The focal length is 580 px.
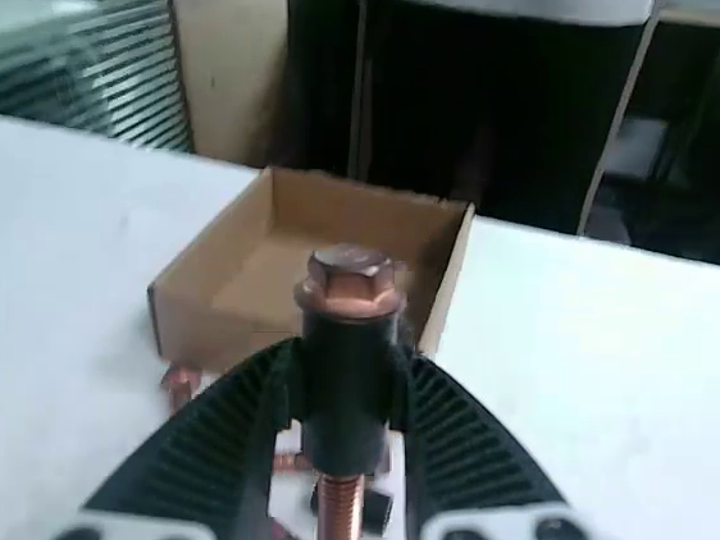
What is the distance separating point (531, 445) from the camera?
0.303 metres

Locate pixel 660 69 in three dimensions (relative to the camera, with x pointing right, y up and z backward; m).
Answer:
(0.926, 0.618, -1.779)

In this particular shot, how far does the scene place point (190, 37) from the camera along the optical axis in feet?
3.762

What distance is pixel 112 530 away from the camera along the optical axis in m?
0.076

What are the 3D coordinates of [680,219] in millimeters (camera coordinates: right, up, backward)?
(1159, 183, -2084)

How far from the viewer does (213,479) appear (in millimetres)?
91

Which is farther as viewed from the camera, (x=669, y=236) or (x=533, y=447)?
(x=669, y=236)

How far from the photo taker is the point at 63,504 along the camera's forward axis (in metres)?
0.262

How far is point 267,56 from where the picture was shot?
1437 millimetres

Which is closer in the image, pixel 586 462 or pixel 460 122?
pixel 586 462

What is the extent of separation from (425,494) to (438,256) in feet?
1.113

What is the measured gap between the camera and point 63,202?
47.6 centimetres

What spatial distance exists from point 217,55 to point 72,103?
0.349m

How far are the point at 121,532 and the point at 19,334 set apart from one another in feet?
1.063

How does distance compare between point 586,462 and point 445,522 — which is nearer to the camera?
point 445,522

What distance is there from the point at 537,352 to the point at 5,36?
92.0 cm

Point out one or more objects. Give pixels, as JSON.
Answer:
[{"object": "cardboard box", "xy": [205, 298]}]

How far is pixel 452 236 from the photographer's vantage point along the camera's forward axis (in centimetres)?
40.9
